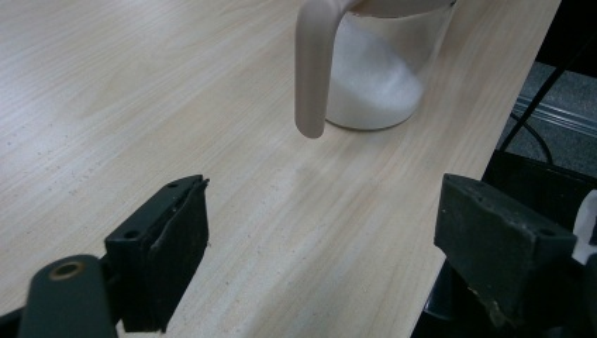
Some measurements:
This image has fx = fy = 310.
Q1. what is distance of pixel <103, 179> to the camera
(in cm) Round it. Number only.
A1. 18

Q2. how far pixel <387, 117> from pixel <365, 54>
(in cm) Round it. Number only.
A2. 5

Q3. Is the camera more than 30 cm away from pixel <387, 117>? Return a boolean.
A3. false

Q4. What's the camera's distance to pixel <401, 88> in cm? Round it. Number only.
A4. 18

Q5. What is the depth value of pixel <290, 111> in cm? Round it. Number only.
A5. 21

Q6. Which is closest to the camera between pixel <275, 323> and pixel <365, 54>?
A6. pixel <275, 323>

Q7. Need depth of pixel <234, 31> from the camera. (in cm) Round it. Number only.
A7. 28

